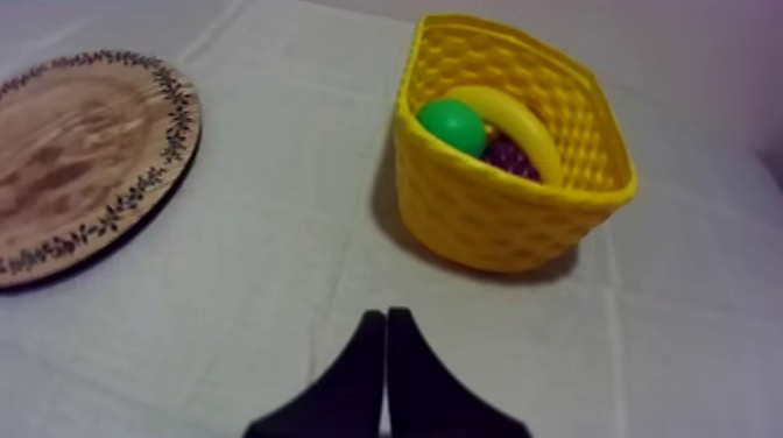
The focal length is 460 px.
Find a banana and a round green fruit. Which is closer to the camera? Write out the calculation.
Banana: at (514, 127), depth ≈ 37.6 cm
Round green fruit: at (452, 127), depth ≈ 33.6 cm
Compare the depths: 33.6 < 37.6
Answer: round green fruit
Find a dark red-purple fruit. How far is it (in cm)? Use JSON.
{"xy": [509, 155], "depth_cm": 36.3}
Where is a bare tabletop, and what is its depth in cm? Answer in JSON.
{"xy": [269, 291], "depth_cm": 28.0}
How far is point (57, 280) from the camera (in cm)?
23.8
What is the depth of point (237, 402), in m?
0.229
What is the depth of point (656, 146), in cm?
53.0
